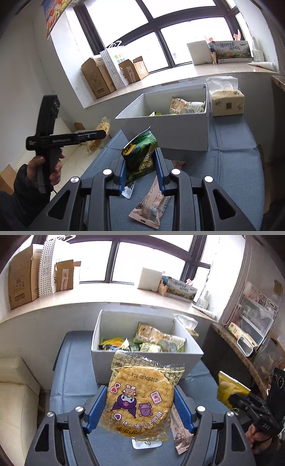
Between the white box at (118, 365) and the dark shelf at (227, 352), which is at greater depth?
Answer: The dark shelf.
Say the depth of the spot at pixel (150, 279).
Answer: 63.6 cm.
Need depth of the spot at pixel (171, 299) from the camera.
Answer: 66.8 cm.
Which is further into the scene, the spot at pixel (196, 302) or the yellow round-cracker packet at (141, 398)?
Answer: The spot at pixel (196, 302).
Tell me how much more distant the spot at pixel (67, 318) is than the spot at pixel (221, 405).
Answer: 5.7 cm.
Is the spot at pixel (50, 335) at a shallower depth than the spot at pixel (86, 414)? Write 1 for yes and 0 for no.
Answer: 0
